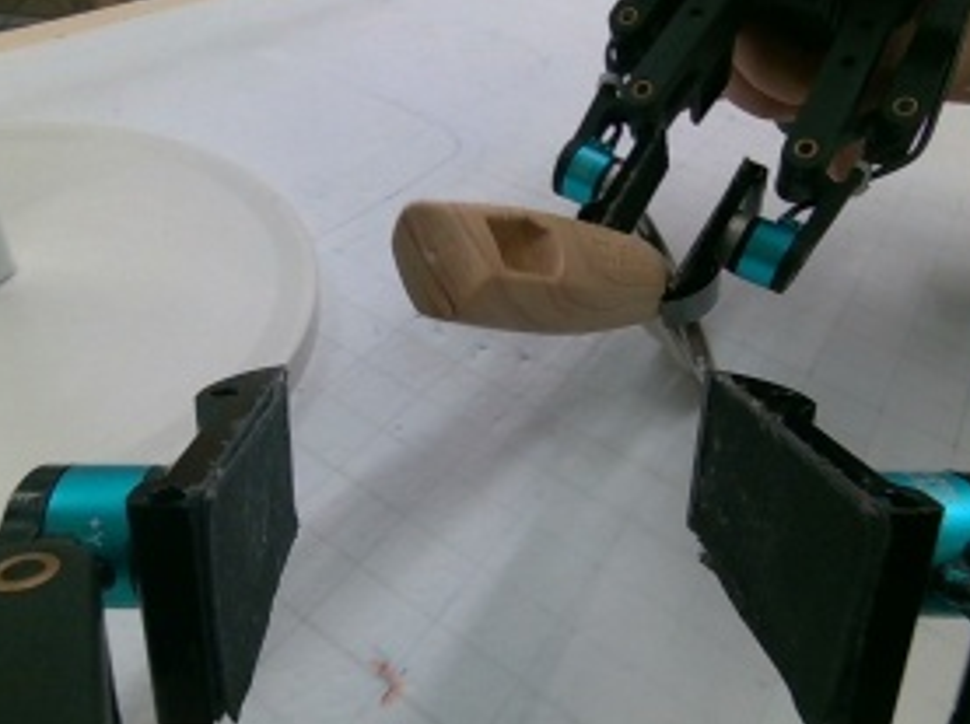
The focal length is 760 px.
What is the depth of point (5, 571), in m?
0.066
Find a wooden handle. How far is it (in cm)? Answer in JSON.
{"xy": [576, 274], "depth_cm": 14.7}
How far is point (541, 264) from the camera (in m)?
0.144
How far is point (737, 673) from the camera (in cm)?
17.6
